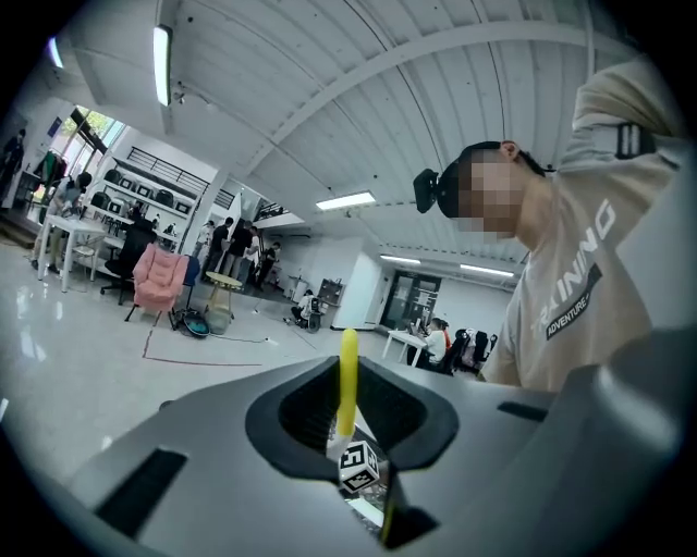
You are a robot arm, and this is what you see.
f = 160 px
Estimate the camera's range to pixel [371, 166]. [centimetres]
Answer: Estimated at 200.1 centimetres.
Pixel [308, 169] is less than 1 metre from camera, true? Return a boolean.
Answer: false
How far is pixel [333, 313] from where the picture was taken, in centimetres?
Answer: It's about 456.5 centimetres away.
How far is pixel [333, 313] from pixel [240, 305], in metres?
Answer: Best guess: 2.429 metres.
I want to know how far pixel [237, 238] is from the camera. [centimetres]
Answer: Maybe 344.3 centimetres.
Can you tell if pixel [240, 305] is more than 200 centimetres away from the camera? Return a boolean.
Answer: true
